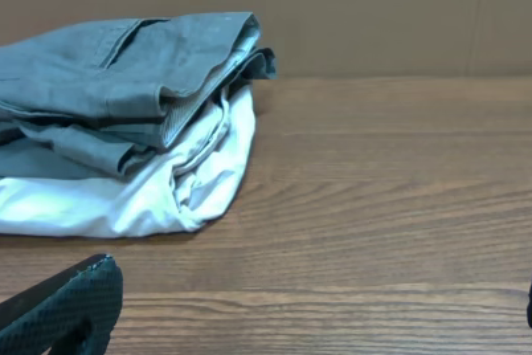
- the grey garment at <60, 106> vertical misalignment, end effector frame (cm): 5 down
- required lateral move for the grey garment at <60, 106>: left
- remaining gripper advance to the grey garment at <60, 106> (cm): 20
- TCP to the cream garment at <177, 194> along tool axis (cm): 22
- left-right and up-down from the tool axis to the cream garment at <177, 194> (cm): 12 to the left / 13 down
